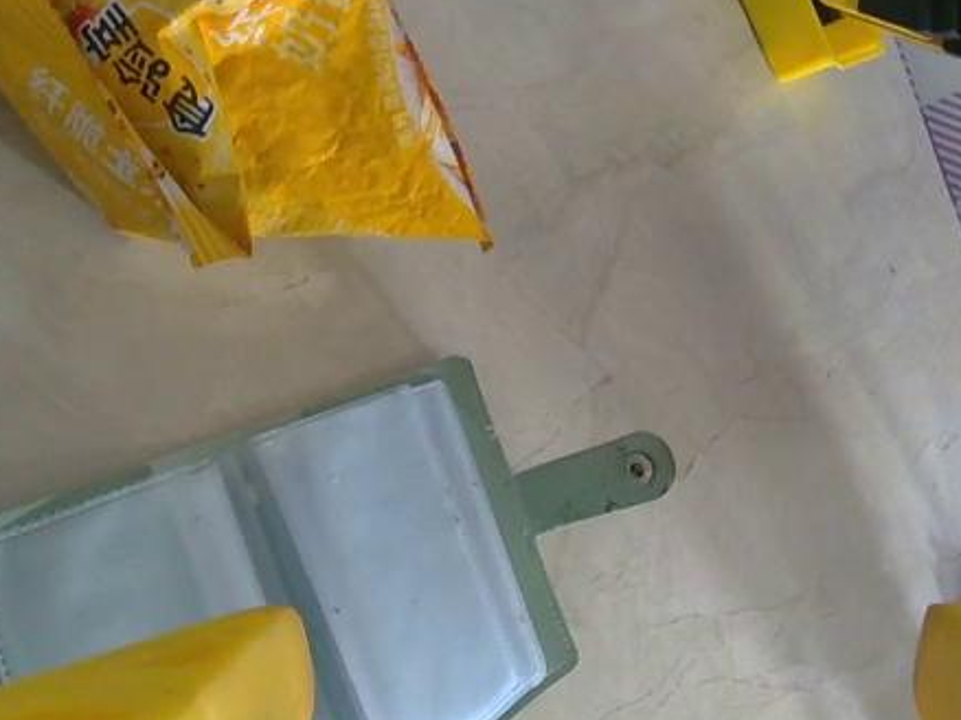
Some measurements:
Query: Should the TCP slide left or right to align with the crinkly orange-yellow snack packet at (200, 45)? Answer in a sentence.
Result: The crinkly orange-yellow snack packet at (200, 45) lies to the gripper's left.
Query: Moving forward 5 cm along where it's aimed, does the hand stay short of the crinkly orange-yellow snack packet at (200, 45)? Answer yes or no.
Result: Yes
